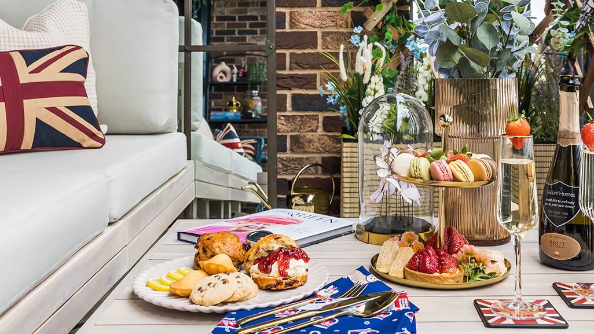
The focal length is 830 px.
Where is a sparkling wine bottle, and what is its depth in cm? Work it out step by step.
Pixel: (565, 194)
Opposite edges: (567, 75), (567, 270)
Apparent size = 270 - 75 = 195 px
Physical size ~ 28.7 cm
Depth = focal length * physical size / apparent size = 830 * 28.7 / 195 = 122.2 cm
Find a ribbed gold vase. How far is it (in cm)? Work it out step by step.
Pixel: (480, 137)
Opposite edges: (476, 79), (476, 244)
Apparent size = 244 - 79 = 165 px
Physical size ~ 28.1 cm
Depth = focal length * physical size / apparent size = 830 * 28.1 / 165 = 141.4 cm
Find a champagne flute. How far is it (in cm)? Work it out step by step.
Pixel: (517, 215)
Opposite edges: (517, 136), (518, 319)
Apparent size = sqrt((518 - 517)**2 + (319 - 136)**2) = 183 px
Physical size ~ 22.5 cm
Depth = focal length * physical size / apparent size = 830 * 22.5 / 183 = 102.0 cm
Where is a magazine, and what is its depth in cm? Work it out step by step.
Pixel: (277, 224)
Opposite edges: (177, 234), (352, 224)
Apparent size = sqrt((352 - 177)**2 + (234 - 224)**2) = 175 px
Physical size ~ 31.0 cm
Depth = focal length * physical size / apparent size = 830 * 31.0 / 175 = 147.0 cm
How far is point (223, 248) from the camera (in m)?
1.21
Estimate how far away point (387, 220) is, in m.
1.47
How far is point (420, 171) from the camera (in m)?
1.17
